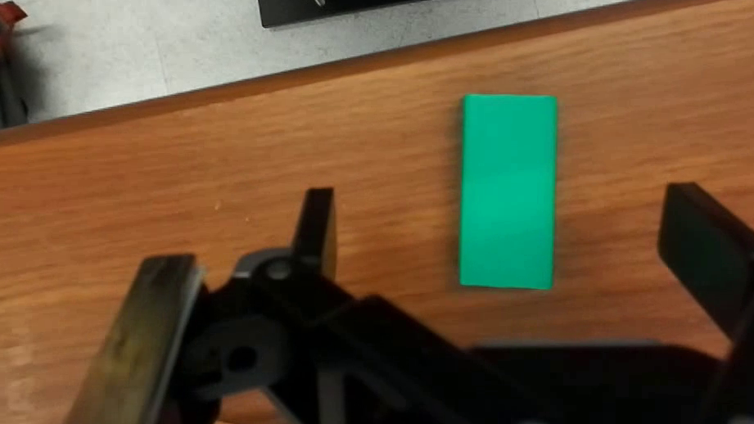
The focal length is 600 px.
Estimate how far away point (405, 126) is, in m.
0.214
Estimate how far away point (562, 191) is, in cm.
21.1
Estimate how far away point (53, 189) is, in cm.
22.4
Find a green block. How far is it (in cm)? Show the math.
Position in the image: (510, 193)
Edge pixels: (505, 288), (510, 94)
Apparent size = √((510 - 505)² + (288 - 94)²) = 194 px
Actual size ≈ 6.5 cm
Distance from the camera = focal length × actual size / apparent size = 600 × 6.5 / 194 = 20.1 cm
